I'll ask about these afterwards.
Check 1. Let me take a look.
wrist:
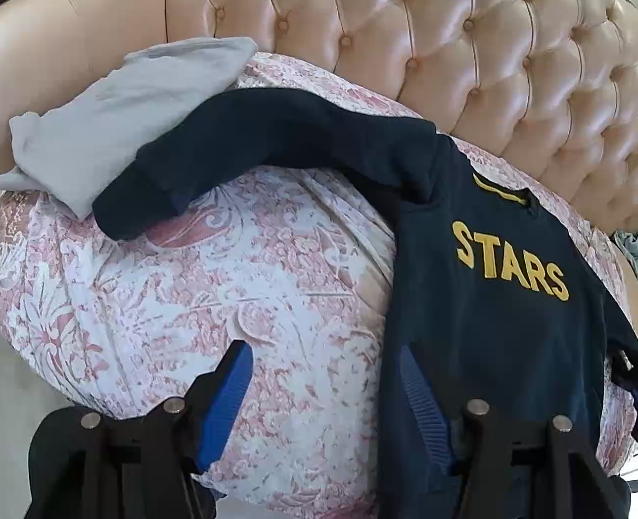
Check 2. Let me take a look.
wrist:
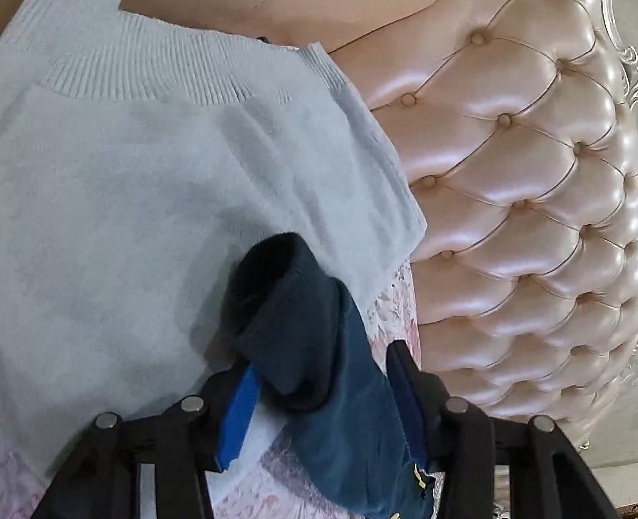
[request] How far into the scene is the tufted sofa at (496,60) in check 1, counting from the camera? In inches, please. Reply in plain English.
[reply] The scene depth at the tufted sofa at (496,60) in check 1 is 16.7in.
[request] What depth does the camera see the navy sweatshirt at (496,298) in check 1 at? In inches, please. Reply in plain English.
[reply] The distance between the camera and the navy sweatshirt at (496,298) in check 1 comes out to 11.0in.
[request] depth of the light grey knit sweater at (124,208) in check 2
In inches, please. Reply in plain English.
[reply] The light grey knit sweater at (124,208) in check 2 lies at roughly 3.4in from the camera.
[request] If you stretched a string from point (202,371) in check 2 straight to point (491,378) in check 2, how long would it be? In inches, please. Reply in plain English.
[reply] A straight line from point (202,371) in check 2 to point (491,378) in check 2 would be 25.4in long.
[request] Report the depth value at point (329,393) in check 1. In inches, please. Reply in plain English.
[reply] Measured from the camera, point (329,393) in check 1 is 8.6in away.
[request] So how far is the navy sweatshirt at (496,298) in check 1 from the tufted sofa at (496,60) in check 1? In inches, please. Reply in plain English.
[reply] The 3D distance between the navy sweatshirt at (496,298) in check 1 and the tufted sofa at (496,60) in check 1 comes to 19.0in.
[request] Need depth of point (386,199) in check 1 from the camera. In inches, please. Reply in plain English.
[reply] The range from the camera to point (386,199) in check 1 is 12.5in.
